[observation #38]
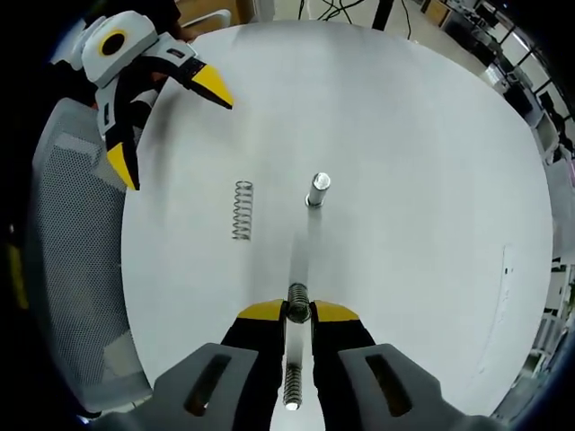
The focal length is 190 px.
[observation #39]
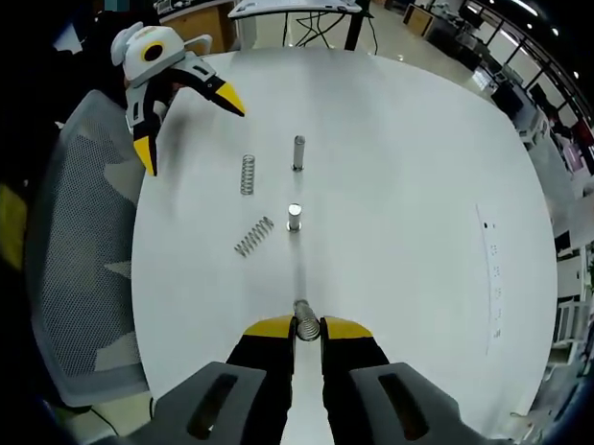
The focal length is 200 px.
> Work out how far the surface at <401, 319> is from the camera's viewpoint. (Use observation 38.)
That's 6.1 in.
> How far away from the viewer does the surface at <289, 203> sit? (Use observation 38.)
It's roughly 6.8 in from the lens.
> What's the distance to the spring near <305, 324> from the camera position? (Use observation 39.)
I'd estimate 4.5 in.
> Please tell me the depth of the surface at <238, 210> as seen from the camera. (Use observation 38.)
About 6.8 in.
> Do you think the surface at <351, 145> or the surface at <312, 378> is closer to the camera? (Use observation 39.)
The surface at <312, 378>, it seems.
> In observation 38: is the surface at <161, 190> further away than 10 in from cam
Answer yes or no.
no
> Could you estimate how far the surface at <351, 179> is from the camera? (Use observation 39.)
Its depth is about 10.2 in.
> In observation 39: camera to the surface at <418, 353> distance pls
It's roughly 7.6 in from the lens.
